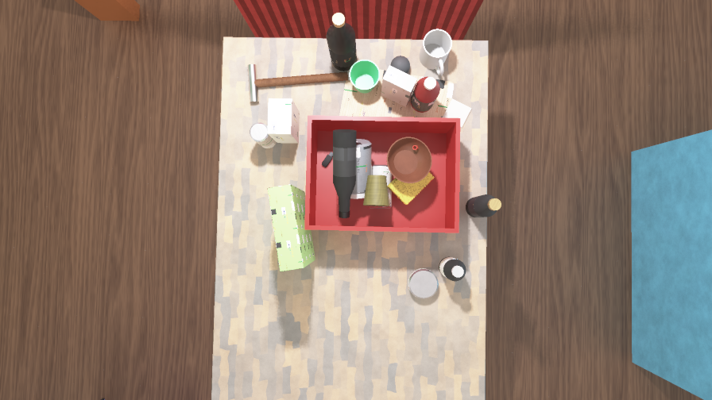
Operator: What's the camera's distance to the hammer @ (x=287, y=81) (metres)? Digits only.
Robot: 1.53
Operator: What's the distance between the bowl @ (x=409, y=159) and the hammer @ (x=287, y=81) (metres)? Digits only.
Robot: 0.43
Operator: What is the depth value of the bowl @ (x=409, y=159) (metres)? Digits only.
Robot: 1.43
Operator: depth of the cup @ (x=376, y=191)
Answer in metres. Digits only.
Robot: 1.38
